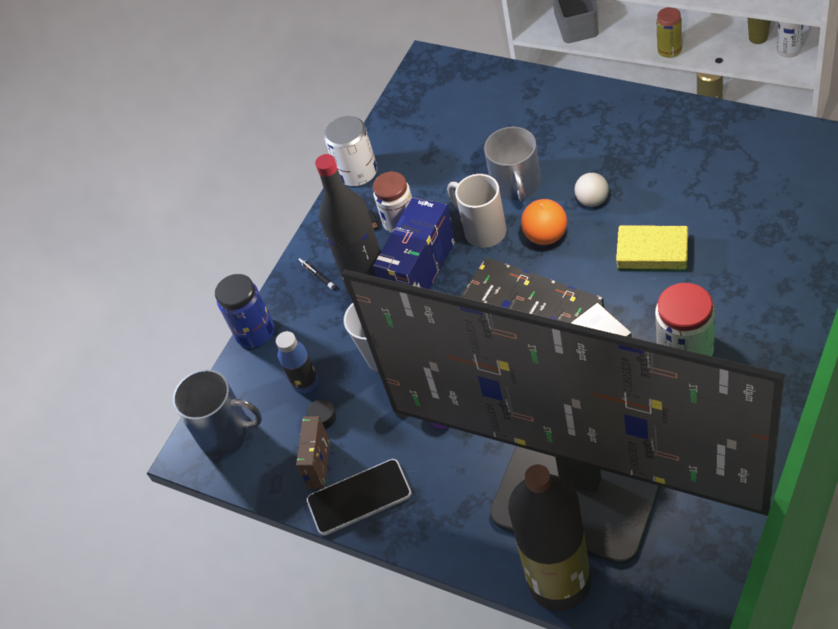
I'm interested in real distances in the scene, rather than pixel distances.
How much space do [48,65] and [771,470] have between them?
119.32 inches

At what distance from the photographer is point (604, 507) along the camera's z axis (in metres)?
1.781

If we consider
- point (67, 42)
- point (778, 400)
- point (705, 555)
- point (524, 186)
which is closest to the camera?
point (778, 400)

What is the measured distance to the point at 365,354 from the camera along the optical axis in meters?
1.947

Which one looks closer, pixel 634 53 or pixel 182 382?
pixel 182 382

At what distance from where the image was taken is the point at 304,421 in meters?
1.876

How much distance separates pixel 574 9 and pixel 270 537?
1594mm

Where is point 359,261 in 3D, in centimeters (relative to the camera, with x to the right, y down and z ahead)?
(-9.5, -8.4, 200.2)

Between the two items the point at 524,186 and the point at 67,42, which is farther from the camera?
the point at 67,42

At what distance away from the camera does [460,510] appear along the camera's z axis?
6.000ft

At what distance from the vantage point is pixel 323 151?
11.454 feet

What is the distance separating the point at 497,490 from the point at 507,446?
7.8 cm

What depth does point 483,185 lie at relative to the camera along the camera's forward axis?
2.077 meters

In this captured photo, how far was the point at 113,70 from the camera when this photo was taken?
3852 millimetres

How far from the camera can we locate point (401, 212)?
6.908 ft

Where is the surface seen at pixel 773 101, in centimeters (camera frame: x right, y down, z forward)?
(93.2, -55.8, 328.9)

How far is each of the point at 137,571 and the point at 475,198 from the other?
4.234 ft
